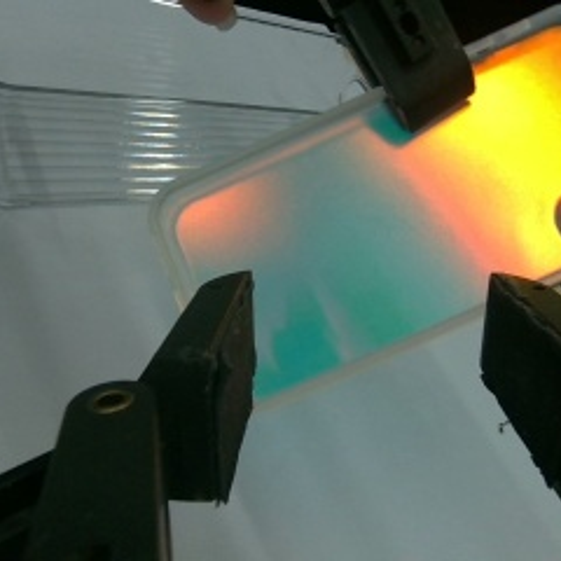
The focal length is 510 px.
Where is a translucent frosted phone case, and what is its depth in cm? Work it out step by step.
Position in the image: (372, 216)
Opposite edges: (371, 91), (475, 313)
Size in the image = √((475 - 371)² + (313 - 91)²) = 245 px
Real size ≈ 7.2 cm
Distance = focal length · real size / size in the image = 510 · 7.2 / 245 = 15.0 cm
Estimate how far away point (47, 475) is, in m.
0.053
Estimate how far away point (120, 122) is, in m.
0.324
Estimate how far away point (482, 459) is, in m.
0.299
